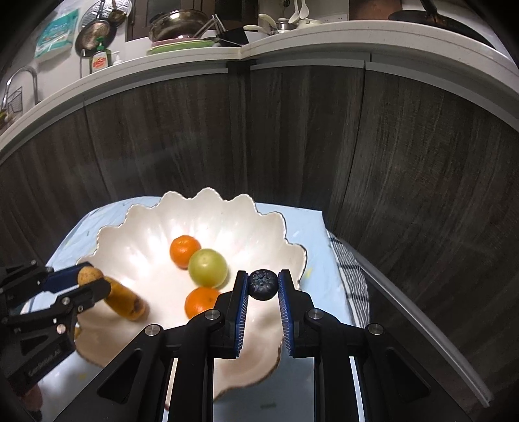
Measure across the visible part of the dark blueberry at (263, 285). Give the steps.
Real size ≈ 1.9 cm
Endpoints: (263, 269), (263, 300)
Size in the image = 300 − 269 = 31 px
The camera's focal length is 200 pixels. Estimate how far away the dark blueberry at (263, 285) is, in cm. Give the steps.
Distance from the camera = focal length × real size / size in the image = 200 × 1.9 / 31 = 12.3 cm
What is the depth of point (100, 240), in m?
0.21
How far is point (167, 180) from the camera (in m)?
0.53
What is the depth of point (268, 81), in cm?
38.1
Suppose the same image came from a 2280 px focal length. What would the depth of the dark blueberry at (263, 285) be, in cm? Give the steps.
Distance from the camera = focal length × real size / size in the image = 2280 × 1.9 / 31 = 139.7 cm
